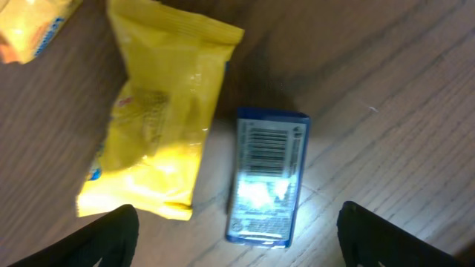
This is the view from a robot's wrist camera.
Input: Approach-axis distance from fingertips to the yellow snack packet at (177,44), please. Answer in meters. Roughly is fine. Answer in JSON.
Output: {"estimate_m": 0.06}
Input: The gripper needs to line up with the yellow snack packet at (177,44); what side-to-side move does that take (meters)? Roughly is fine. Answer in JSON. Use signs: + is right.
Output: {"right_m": -0.03}
